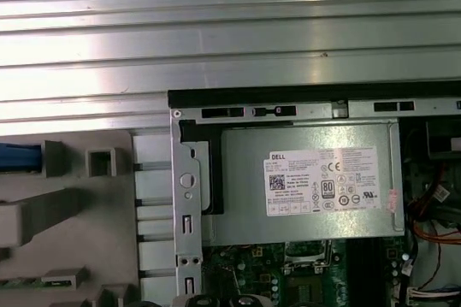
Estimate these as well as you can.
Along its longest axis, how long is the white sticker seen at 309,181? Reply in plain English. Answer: The length of the white sticker seen at 309,181 is about 7.6 cm.
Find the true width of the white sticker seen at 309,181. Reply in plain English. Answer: The width across the white sticker seen at 309,181 works out to 4.2 cm.
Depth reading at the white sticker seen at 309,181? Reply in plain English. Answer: The distance from the camera to the white sticker seen at 309,181 is 22.4 cm.
